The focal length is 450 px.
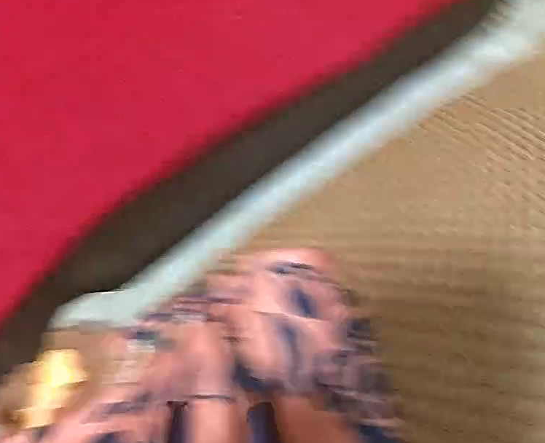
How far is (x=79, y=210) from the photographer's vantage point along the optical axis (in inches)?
14.73

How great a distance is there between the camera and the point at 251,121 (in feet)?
1.215

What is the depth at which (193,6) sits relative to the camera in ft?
1.075

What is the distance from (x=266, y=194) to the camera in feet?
1.258

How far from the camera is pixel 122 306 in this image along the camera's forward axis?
15.66 inches

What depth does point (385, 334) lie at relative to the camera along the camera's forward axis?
0.262 metres
